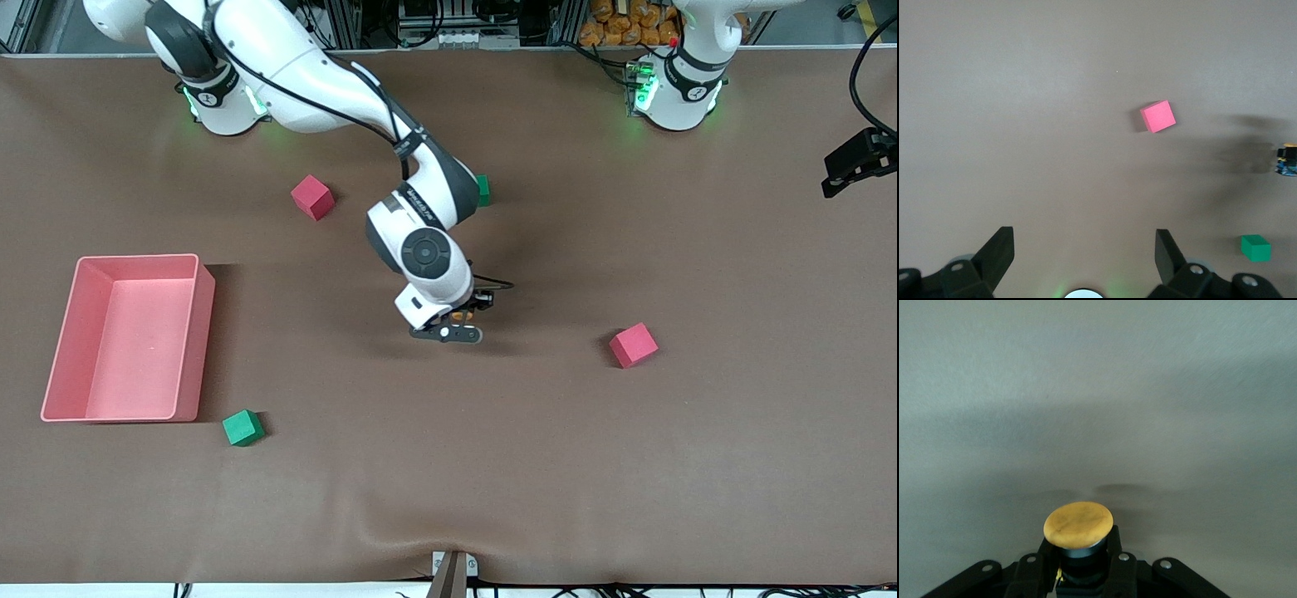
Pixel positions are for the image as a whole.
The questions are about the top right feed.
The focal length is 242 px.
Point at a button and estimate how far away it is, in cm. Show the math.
Position in the image: (1288, 159)
Endpoints: (1286, 143), (1286, 176)
Apparent span = 176 - 143 = 33 px
Actual span ≈ 7.5 cm
Depth = focal length · actual span / apparent span = 242 · 7.5 / 33 = 55.0 cm
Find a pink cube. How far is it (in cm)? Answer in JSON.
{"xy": [1159, 116], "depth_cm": 56.6}
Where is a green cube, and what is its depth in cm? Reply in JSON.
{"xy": [1256, 247], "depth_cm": 63.5}
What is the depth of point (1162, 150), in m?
0.637
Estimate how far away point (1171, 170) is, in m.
0.647
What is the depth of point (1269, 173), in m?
0.643
